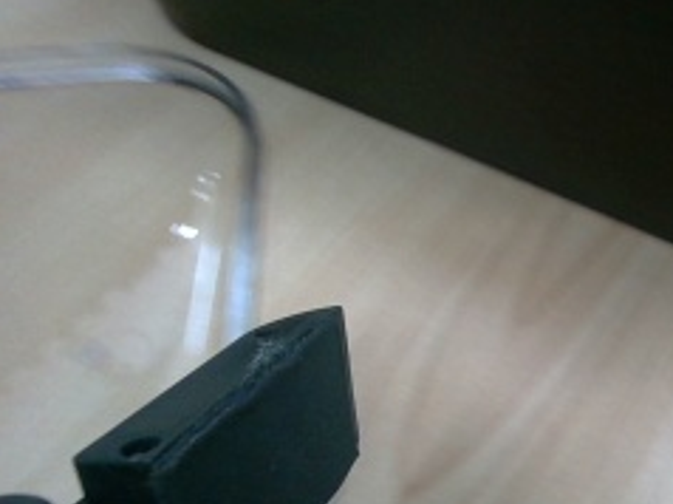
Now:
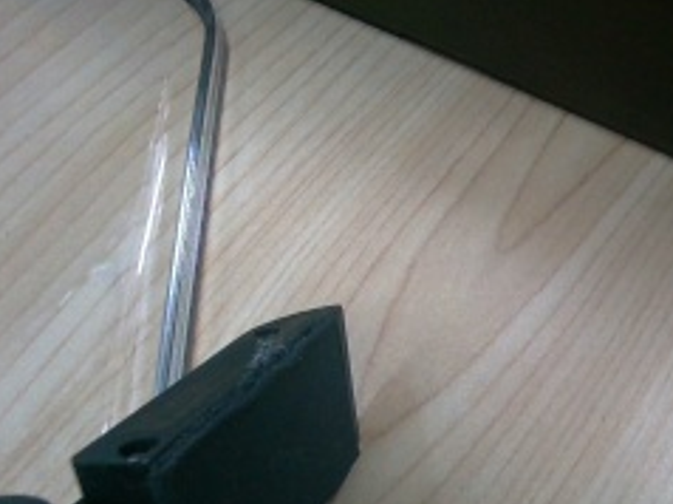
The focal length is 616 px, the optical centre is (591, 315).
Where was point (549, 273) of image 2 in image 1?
[564, 340]
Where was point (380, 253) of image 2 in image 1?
[413, 325]
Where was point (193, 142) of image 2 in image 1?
[241, 231]
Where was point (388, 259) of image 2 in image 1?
[421, 330]
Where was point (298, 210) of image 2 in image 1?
[337, 289]
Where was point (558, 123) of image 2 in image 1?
[562, 210]
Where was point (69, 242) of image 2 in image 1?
[126, 320]
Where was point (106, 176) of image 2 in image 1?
[158, 261]
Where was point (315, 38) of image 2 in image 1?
[345, 138]
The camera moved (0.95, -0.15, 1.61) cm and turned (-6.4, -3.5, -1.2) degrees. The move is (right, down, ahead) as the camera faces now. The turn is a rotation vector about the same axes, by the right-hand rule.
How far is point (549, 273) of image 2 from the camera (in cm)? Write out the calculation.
In image 1: (564, 340)
Lens distortion: small
Corrected for the turn = (564, 340) rotated by (6.4, 3.5, 1.2) degrees = (602, 271)
Parallax in x = 602 - 549 = 53 px
Pixels from centre = 602 - 591 = 11 px
Depth = (focal length * move right - pixels from centre * move ahead) / parallax = (616 * 0.95 - 11 * 1.61) / 53 = (585.2 - 17.71) / 53 = 567.49 / 53 = 10.7 cm
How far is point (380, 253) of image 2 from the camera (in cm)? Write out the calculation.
In image 1: (413, 325)
Lens distortion: small
Corrected for the turn = (413, 325) rotated by (6.4, 3.5, 1.2) degrees = (453, 253)
Parallax in x = 453 - 380 = 73 px
Pixels from centre = 453 - 591 = -138 px
Depth = (focal length * move right - pixels from centre * move ahead) / parallax = (616 * 0.95 - (-138) * 1.61) / 73 = (585.2 - (-222.18)) / 73 = 807.38 / 73 = 11.1 cm
